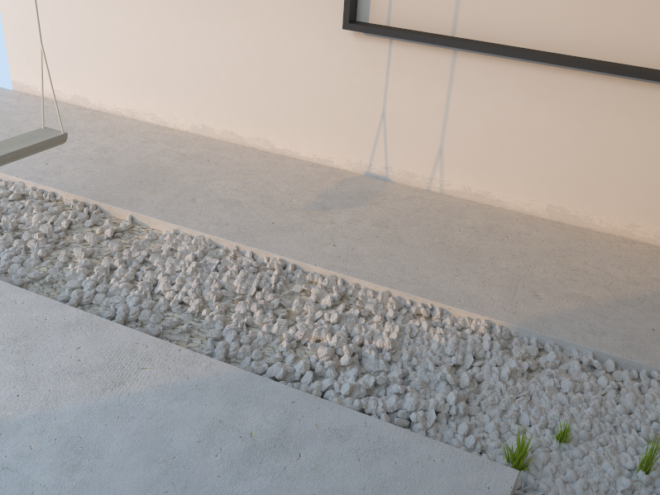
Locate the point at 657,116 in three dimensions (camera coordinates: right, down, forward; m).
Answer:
(1.44, -0.57, 3.24)

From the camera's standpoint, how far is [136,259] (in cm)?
307

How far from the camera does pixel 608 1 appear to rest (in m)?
3.15

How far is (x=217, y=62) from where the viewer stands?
418cm

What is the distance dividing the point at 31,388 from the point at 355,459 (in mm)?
980

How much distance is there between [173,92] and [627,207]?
8.59 feet

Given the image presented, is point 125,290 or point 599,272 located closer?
point 125,290

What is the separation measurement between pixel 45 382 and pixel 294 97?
2.33 m

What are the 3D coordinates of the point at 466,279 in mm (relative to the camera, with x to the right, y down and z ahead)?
(566, 135, 3027)

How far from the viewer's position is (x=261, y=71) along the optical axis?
4076mm

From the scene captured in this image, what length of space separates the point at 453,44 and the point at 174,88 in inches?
69.4

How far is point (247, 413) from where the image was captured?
209 centimetres

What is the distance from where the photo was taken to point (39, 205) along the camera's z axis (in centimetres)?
347

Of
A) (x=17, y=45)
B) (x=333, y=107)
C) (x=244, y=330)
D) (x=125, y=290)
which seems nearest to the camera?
(x=244, y=330)

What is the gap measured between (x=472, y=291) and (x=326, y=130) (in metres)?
1.48

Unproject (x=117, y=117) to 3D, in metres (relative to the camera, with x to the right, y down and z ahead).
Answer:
(-1.32, -0.80, 4.63)

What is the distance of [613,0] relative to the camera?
314 cm

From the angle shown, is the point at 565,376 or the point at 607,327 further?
the point at 607,327

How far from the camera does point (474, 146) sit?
3678mm

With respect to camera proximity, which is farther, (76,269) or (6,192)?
(6,192)

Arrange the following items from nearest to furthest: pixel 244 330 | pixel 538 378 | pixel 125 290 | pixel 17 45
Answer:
pixel 538 378 → pixel 244 330 → pixel 125 290 → pixel 17 45

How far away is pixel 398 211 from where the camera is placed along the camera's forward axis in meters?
3.62

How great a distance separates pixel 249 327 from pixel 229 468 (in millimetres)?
862
